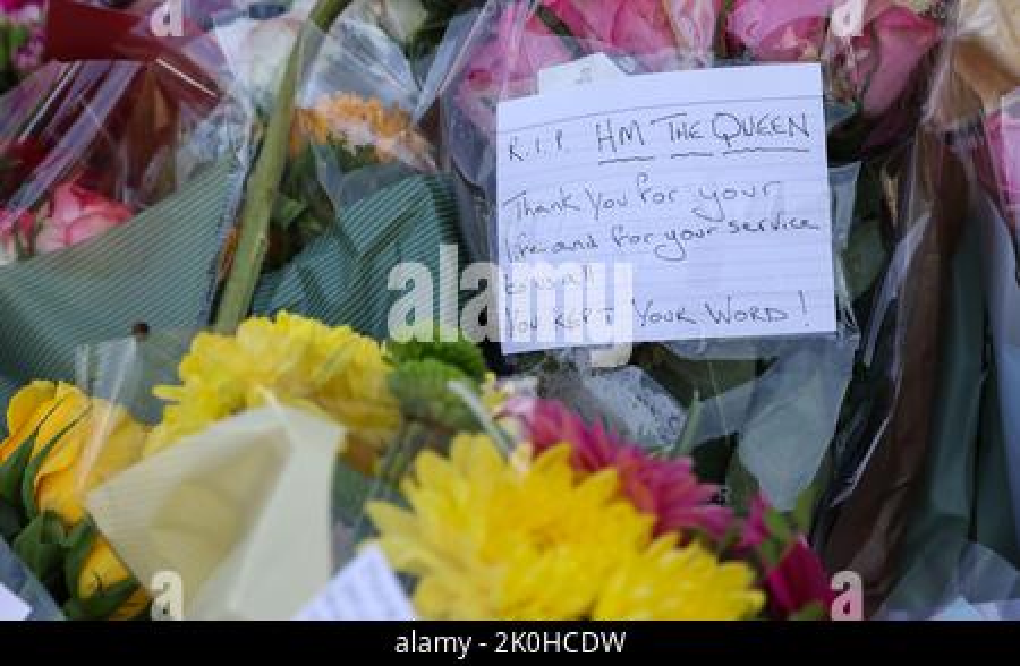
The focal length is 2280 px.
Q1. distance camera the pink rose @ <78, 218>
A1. 102.4 centimeters.

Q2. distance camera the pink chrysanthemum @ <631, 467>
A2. 71.0 centimeters.

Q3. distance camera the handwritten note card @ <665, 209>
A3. 91.5 centimeters.

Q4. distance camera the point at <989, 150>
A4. 95.2 centimeters.

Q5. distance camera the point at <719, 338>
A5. 90.8 centimeters.

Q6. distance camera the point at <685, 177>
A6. 91.8 centimeters.

